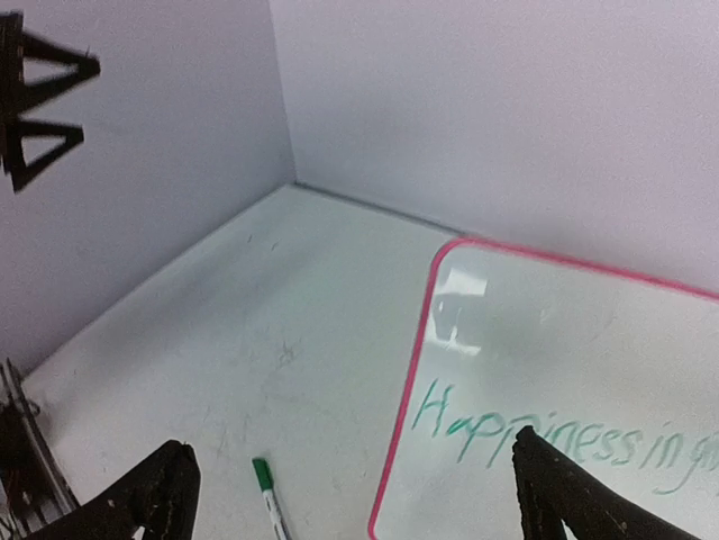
In order to align with the green cap, should the arm translate left or right? left
In order to align with the whiteboard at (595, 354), should the arm translate left or right? right
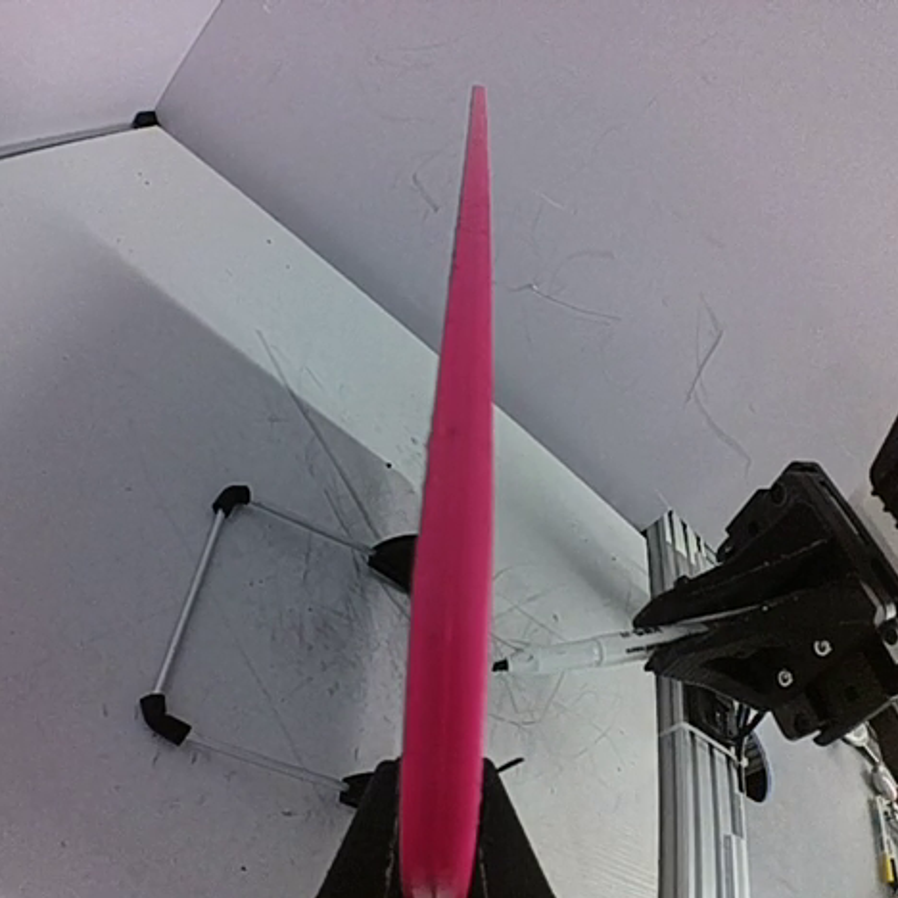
In order to align with the marker at (624, 647), should the arm translate left or right? right
